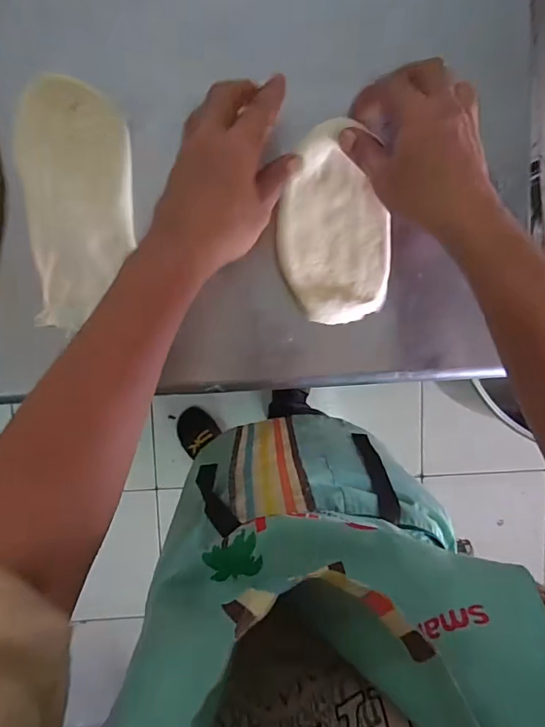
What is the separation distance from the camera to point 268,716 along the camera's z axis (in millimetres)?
227

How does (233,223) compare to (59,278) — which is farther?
(59,278)

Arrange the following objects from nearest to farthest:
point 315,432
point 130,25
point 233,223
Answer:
point 233,223 → point 130,25 → point 315,432

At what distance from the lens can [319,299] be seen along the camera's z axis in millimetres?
373

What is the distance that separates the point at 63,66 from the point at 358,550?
53.2 centimetres

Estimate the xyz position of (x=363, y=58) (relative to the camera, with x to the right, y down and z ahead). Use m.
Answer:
(0.107, -0.362, 0.523)

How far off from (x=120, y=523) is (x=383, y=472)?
0.795 meters

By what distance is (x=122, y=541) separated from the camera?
3.535 ft

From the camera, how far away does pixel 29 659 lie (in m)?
0.196

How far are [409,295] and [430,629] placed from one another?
392 millimetres

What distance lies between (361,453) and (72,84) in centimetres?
49.9

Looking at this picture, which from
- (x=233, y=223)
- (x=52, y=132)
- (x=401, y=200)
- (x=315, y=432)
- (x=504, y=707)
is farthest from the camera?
(x=315, y=432)

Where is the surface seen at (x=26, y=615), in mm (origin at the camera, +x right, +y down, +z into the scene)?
(-113, 115, 203)

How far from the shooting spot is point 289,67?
53.8 centimetres

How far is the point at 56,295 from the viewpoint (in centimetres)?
37.5

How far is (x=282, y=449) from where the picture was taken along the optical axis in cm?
60.8

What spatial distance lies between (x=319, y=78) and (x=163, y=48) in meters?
0.186

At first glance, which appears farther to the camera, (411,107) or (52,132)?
(52,132)

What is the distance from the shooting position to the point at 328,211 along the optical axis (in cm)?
37.5

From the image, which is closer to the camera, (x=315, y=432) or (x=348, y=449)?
(x=348, y=449)

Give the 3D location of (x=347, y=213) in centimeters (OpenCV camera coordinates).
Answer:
(6.4, -12.7, 37.7)

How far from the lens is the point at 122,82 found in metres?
0.493

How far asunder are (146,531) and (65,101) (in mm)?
1013
